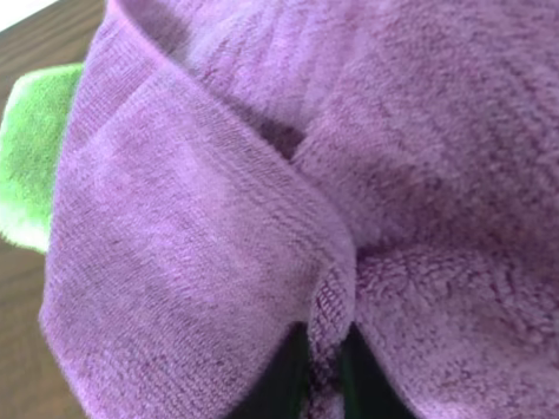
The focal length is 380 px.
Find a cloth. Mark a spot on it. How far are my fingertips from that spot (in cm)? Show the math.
Where the fingertips would meet: pixel (322, 351), depth ~ 9.5 cm
Cloth: pixel (34, 119), depth ~ 15.8 cm
Forward = object depth - fingertip depth = 15.8 - 9.5 = 6.3 cm
Right of the fingertips ~ -12.0 cm
Down from the fingertips ~ -7.3 cm
Total distance = sqrt(forward**2 + right**2 + down**2) = sqrt(6.3**2 + (-12.0)**2 + (-7.3)**2) = 15.4 cm
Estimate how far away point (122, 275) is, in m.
0.13
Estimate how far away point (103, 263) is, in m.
0.13
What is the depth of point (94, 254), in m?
0.13
